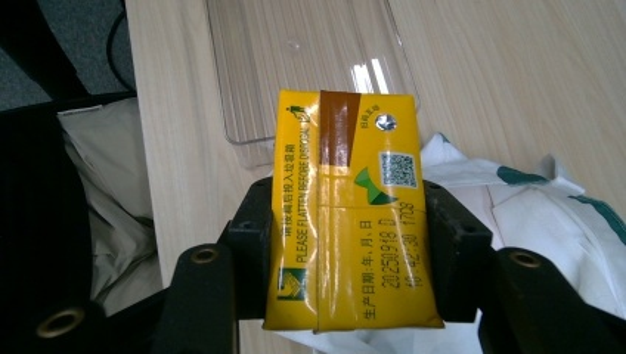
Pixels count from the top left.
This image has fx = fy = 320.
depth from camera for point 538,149 approx. 34.3 cm
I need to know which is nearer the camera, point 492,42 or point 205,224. point 205,224
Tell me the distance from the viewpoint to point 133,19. approx. 33.4 cm
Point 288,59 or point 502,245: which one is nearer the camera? point 502,245
